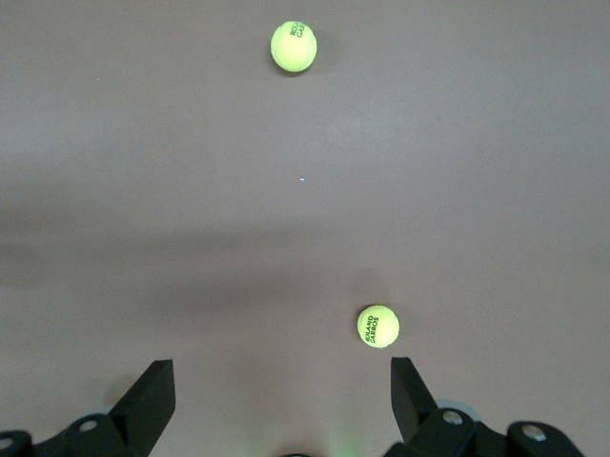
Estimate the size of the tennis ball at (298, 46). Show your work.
True size ≈ 6.7 cm
Endpoints: (271, 46), (316, 46)
Size in pixels = 316 - 271 = 45 px
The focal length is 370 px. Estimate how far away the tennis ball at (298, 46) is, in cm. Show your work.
Distance = focal length · true size / size in pixels = 370 · 6.7 / 45 = 55.1 cm
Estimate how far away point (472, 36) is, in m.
0.570
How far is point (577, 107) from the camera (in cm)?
58.5
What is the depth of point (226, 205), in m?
0.621
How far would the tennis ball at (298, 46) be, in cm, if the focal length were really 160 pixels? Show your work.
Distance = focal length · true size / size in pixels = 160 · 6.7 / 45 = 23.8 cm
